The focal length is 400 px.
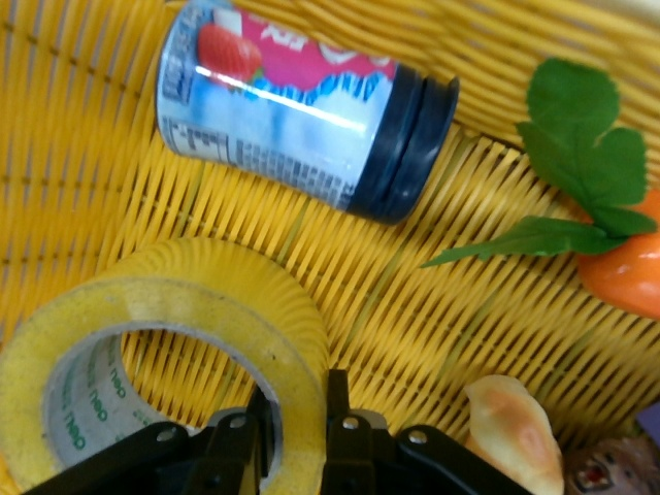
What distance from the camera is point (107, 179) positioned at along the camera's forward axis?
0.520 feet

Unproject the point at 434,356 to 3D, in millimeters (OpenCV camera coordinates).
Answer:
(45, 47, 175)

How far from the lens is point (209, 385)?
0.194m

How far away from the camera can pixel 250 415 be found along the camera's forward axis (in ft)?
0.401

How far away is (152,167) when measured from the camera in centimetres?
16.3

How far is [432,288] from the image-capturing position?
16.8 centimetres

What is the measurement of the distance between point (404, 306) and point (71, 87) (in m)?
0.146

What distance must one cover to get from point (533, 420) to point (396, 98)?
0.137 metres

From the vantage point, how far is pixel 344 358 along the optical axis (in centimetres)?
17.9

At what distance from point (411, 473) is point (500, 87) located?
111mm

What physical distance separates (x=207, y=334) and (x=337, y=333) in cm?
7.2

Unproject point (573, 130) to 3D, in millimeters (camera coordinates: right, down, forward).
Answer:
(70, -35, 115)

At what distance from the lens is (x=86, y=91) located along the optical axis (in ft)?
0.436

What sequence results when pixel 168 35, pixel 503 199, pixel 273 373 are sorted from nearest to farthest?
pixel 168 35
pixel 273 373
pixel 503 199

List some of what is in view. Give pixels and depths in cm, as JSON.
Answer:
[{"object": "pink label", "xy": [300, 114], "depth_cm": 10.4}, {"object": "tape", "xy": [207, 299], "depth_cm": 11.7}, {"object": "toy carrot", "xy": [619, 272], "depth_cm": 12.5}]

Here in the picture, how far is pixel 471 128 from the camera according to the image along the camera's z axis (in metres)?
0.142

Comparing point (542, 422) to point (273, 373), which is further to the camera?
point (542, 422)

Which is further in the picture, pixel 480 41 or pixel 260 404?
pixel 260 404
